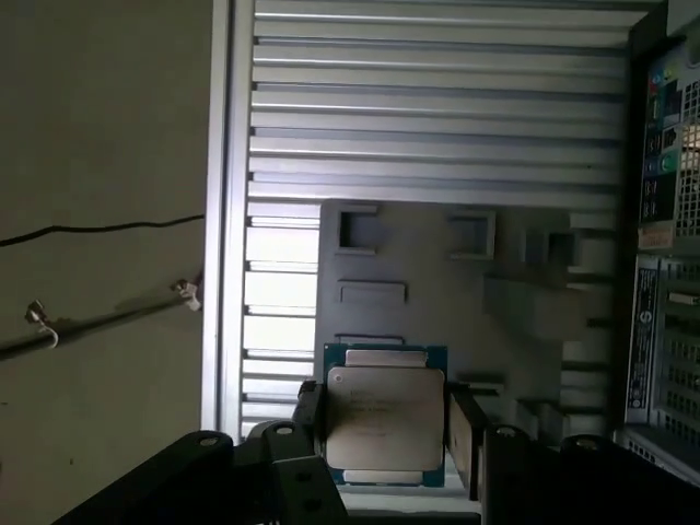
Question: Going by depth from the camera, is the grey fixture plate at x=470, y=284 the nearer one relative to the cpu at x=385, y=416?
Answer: No.

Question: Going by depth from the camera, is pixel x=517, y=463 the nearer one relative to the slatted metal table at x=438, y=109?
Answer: Yes.

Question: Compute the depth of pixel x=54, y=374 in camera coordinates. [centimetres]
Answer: 122.3

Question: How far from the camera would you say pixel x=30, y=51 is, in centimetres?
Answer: 118.7

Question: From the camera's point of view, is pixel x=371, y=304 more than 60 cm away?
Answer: No.

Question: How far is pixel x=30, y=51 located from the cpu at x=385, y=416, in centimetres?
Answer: 151.8

